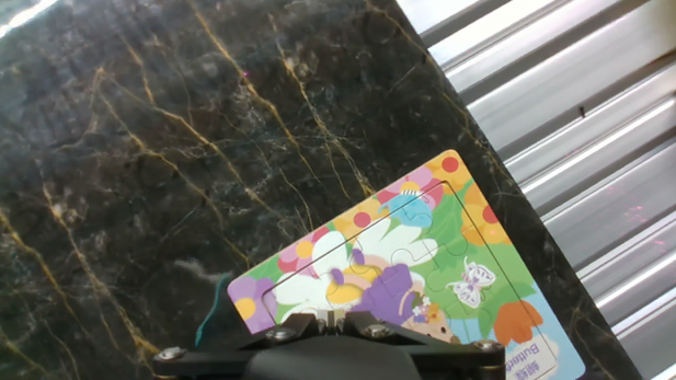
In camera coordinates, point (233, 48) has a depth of 11 inches.
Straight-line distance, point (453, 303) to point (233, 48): 7 inches.
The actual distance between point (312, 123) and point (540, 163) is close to 5 inches.
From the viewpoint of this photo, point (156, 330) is 11 inches away.
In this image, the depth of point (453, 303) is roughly 11 inches.
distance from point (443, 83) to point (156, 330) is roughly 8 inches
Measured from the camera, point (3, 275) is 10 inches away.
